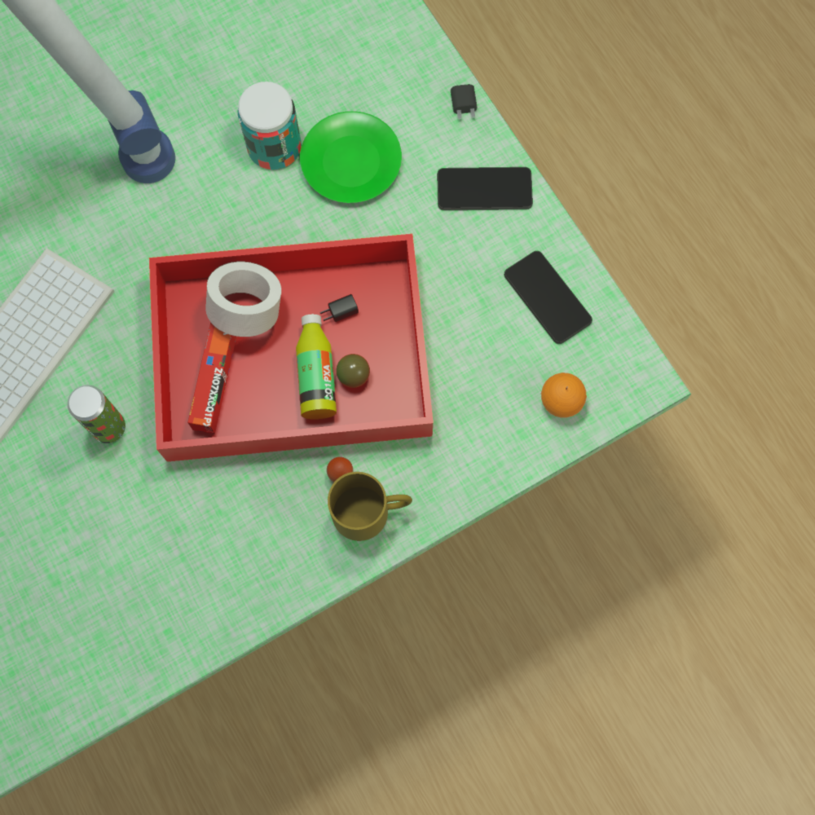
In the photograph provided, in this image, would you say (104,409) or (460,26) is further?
(460,26)

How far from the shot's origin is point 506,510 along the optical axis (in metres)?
2.428

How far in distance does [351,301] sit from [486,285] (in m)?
0.215

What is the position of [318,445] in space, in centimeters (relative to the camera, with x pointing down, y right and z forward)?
(5.7, -13.3, 177.2)

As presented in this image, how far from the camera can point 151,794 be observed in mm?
2275

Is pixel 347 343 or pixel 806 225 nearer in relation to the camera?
pixel 347 343

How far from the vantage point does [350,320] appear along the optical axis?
1836 mm

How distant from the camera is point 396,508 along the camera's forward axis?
5.679 feet

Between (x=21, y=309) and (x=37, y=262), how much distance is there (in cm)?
7.9

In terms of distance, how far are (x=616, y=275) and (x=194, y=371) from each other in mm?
1112

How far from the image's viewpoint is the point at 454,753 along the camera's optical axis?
2294 mm

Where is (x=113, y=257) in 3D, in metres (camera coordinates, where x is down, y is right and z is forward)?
(-0.236, -0.463, 1.871)

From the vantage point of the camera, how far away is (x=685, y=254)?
2586mm

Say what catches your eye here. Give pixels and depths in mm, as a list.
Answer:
- can [96,413]: 1661 mm
- ball [353,370]: 1761 mm

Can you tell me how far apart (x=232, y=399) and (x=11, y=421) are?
33.1 centimetres

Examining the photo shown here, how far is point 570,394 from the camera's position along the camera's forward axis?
1.740 meters

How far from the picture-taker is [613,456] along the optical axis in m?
2.459
